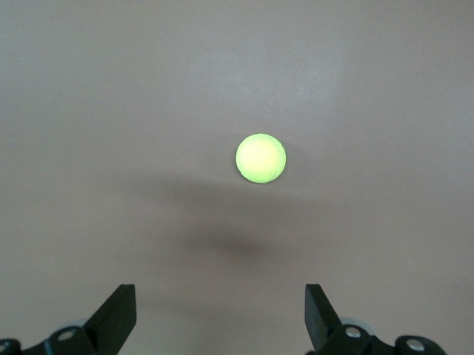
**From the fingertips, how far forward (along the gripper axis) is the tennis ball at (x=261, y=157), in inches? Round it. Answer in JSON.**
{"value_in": 9}

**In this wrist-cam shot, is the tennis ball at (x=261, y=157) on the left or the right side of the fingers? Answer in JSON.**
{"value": "right"}

